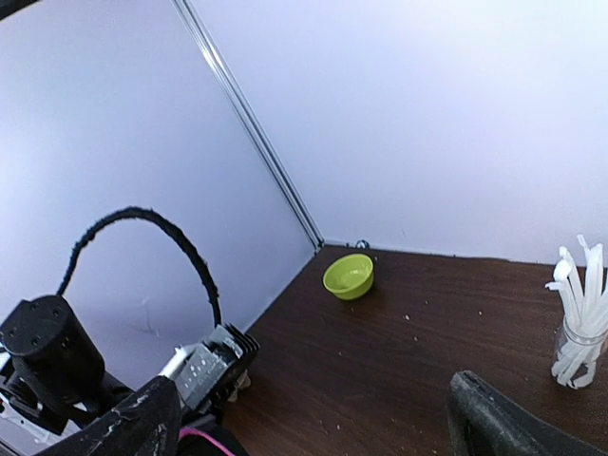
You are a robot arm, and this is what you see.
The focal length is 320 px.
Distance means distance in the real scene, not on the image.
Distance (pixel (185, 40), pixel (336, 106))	42.9 cm
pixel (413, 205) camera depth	65.8 cm
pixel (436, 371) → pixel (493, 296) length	17.5 cm
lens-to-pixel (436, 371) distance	44.7 cm
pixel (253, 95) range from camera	75.5 cm
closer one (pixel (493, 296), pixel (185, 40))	pixel (493, 296)
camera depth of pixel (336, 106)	62.6 cm
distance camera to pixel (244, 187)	82.0 cm
